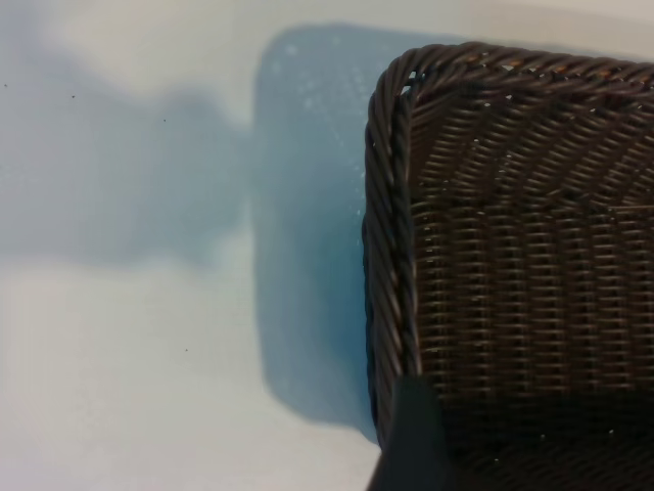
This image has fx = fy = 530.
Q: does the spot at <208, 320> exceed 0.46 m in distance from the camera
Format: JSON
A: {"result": false}
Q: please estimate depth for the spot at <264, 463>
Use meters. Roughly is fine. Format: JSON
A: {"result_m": 0.26}
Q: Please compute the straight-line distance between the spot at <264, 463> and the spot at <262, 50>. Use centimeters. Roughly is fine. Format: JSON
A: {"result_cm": 22}
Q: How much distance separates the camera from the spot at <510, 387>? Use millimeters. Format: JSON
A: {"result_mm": 284}
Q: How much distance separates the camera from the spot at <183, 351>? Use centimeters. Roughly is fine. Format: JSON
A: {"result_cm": 25}
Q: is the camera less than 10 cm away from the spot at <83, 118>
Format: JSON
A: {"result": false}
